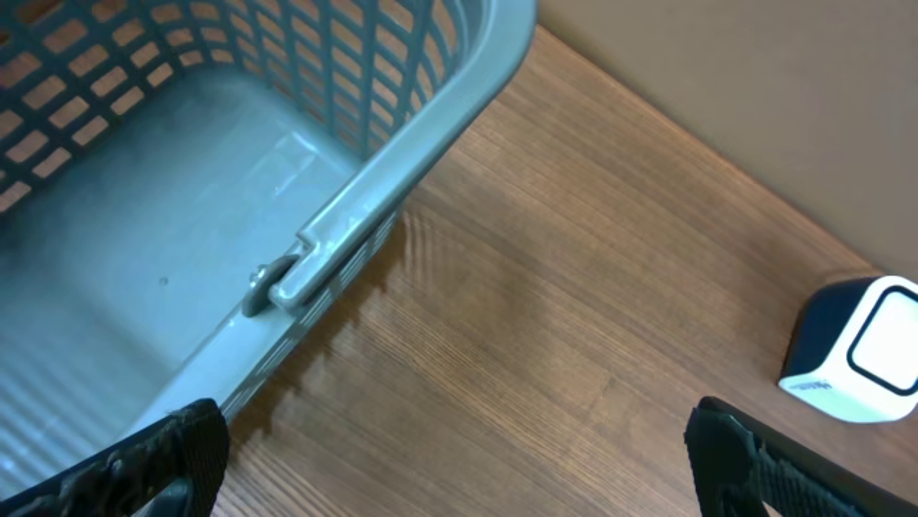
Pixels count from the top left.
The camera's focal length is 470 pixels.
- Is the basket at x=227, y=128 beyond where the jaws end up after a 0.15 meters advance along their pointing direction?
A. No
B. Yes
- B
- Lateral offset direction of the basket relative to the TCP: left or right?
A. right
B. left
- B
